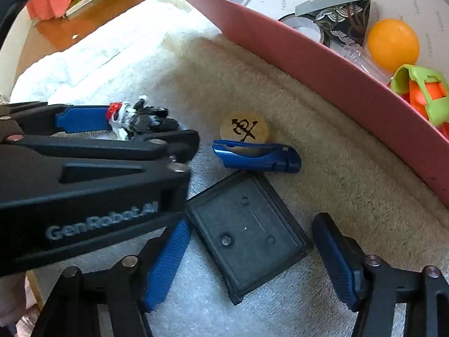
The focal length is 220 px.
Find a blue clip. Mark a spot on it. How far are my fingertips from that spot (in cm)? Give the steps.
Where the fingertips would meet: at (254, 220), depth ~ 12.9 cm
Blue clip: at (258, 156), depth ~ 11.7 cm
Ahead = object depth - fingertip depth = 11.7 - 12.9 = -1.2 cm
Right of the fingertips ~ 0.2 cm
Down from the fingertips ~ -3.8 cm
Distance = sqrt(ahead**2 + right**2 + down**2) = sqrt((-1.2)**2 + 0.2**2 + (-3.8)**2) = 4.0 cm
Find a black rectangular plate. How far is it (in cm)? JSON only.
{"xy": [248, 234], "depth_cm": 11.0}
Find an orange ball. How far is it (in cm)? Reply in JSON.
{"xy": [393, 43], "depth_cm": 10.8}
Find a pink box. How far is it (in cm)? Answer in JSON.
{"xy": [324, 68], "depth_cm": 9.1}
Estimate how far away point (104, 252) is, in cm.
10.4
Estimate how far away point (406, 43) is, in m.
0.103
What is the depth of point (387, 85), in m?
0.113
